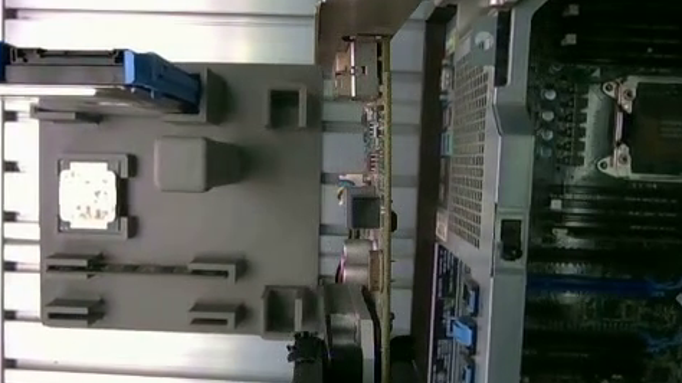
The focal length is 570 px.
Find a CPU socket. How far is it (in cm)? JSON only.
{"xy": [674, 123], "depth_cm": 40.9}
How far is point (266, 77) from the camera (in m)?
0.433
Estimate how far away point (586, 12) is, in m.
0.401
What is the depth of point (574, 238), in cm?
41.5
